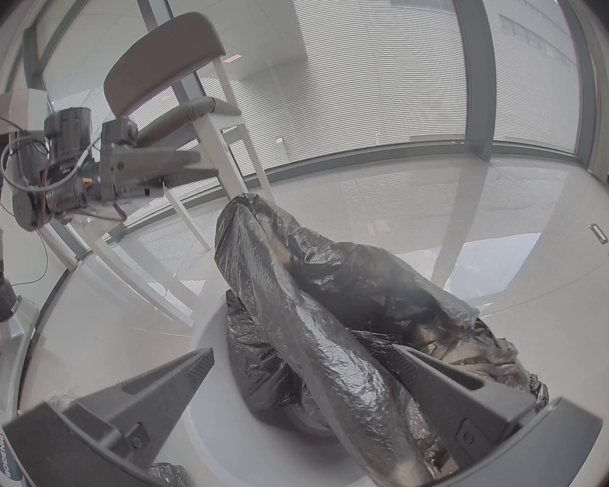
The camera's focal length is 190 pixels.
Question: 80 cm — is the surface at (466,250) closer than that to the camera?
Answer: Yes.

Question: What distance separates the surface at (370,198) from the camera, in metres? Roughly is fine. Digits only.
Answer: 0.71

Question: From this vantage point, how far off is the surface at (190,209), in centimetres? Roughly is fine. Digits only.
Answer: 116

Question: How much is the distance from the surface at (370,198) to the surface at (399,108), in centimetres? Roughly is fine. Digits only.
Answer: 60

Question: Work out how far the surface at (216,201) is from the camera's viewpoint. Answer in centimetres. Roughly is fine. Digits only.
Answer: 112

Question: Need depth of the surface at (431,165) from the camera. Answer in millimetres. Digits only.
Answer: 791

